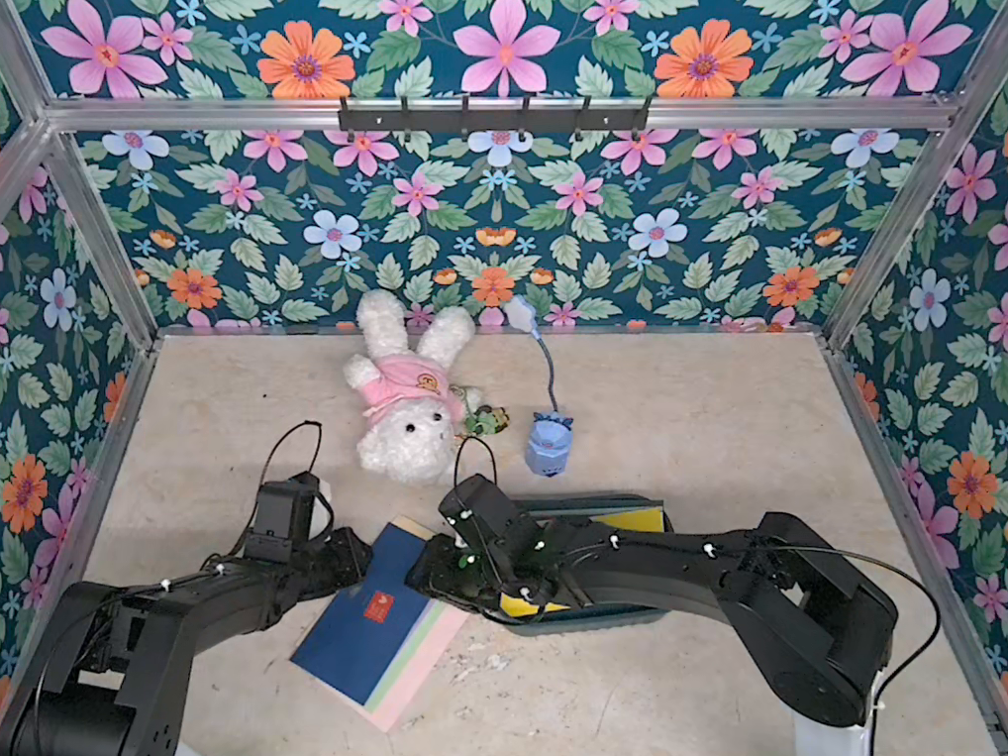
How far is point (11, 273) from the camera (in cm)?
92.7
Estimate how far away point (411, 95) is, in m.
0.945
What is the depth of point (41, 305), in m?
0.987
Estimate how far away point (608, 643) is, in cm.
89.3
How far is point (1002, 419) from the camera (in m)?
0.910
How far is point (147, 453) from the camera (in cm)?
107.7
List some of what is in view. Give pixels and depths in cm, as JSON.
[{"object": "dark teal storage box", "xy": [583, 509], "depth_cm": 92.2}, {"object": "small green flower toy", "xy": [491, 421], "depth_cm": 108.4}, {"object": "white plush bunny toy", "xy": [412, 409], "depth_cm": 99.0}, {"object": "blue cat desk lamp", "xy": [550, 439], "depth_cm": 98.6}, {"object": "pink envelope", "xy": [448, 625], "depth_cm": 90.5}]
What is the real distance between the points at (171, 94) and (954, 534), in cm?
119.7
